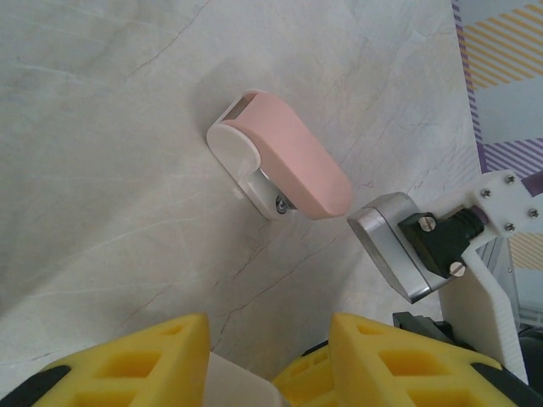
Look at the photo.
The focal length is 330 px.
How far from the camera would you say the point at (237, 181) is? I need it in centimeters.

The depth is 15.7 cm.

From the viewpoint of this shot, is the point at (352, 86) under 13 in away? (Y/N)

Y

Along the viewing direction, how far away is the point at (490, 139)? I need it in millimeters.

Approximately 495 mm.

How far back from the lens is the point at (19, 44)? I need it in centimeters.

It's about 10.0 cm away.

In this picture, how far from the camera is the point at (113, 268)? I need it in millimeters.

Somewhere near 120 mm.

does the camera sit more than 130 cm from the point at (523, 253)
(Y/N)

N

